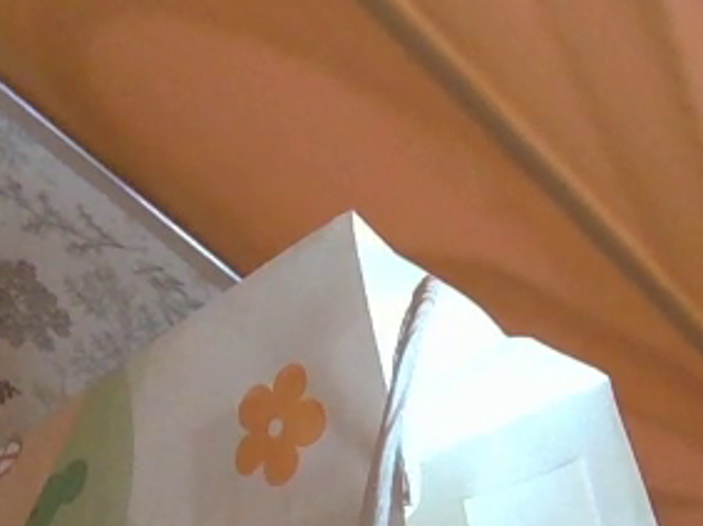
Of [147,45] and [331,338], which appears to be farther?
[147,45]

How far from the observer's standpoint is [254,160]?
59.8 cm

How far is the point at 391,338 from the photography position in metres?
0.190

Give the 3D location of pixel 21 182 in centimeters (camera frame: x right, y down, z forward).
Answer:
(-17.8, -4.3, 51.9)

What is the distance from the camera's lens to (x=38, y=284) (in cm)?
49.0

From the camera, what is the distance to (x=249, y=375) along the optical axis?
0.689 ft

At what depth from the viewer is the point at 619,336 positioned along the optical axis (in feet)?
2.160

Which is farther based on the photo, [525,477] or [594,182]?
[594,182]

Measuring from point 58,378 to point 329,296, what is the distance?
305mm

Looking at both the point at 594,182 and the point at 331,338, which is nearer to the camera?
the point at 331,338

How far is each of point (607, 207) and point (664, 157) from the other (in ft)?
0.145

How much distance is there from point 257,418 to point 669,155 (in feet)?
1.412

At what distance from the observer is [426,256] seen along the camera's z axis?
2.072 ft

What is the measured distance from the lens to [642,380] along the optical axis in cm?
68.0

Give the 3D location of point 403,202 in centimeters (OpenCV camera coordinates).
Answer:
(3.1, -3.6, 60.7)

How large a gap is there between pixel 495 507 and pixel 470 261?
0.378 m

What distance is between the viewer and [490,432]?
0.258 metres

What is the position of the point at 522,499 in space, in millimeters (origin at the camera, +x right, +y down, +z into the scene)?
(46, 64, 258)

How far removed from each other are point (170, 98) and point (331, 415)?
0.425 m

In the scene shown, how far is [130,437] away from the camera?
0.761ft

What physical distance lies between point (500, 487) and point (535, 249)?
37.4 cm

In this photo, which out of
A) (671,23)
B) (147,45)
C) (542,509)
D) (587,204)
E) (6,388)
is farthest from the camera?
(587,204)

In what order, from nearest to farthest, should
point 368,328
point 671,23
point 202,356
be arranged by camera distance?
point 368,328, point 202,356, point 671,23
